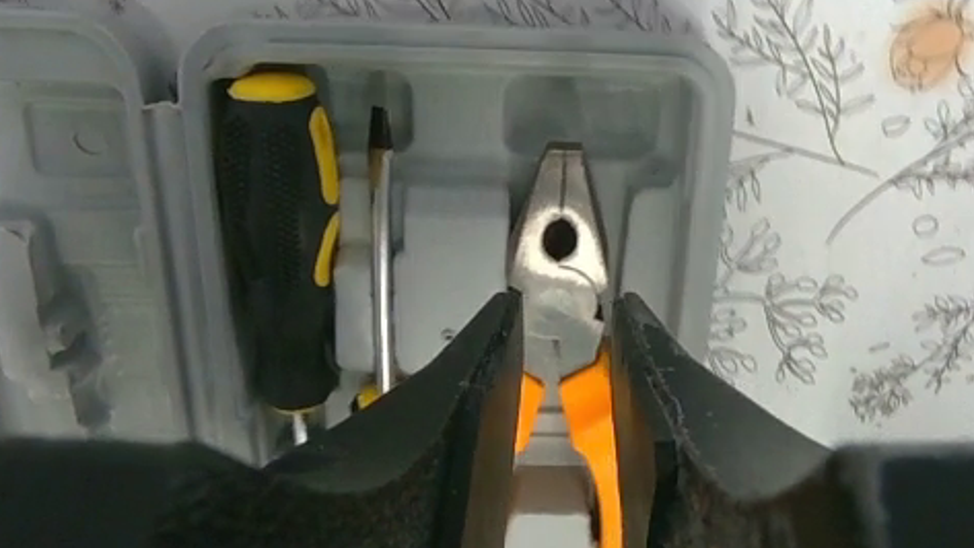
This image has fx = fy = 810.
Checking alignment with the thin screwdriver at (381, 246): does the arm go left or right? left
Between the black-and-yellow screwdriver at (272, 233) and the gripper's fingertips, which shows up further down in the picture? The gripper's fingertips.
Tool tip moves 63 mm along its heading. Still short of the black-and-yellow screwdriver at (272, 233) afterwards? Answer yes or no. No.
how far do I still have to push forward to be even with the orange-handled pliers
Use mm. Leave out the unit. 41
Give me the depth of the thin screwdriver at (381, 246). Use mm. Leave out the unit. 194
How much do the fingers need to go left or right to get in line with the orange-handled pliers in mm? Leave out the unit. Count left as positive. 1
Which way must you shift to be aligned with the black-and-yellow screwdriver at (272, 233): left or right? left
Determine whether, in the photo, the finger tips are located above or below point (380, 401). Above.
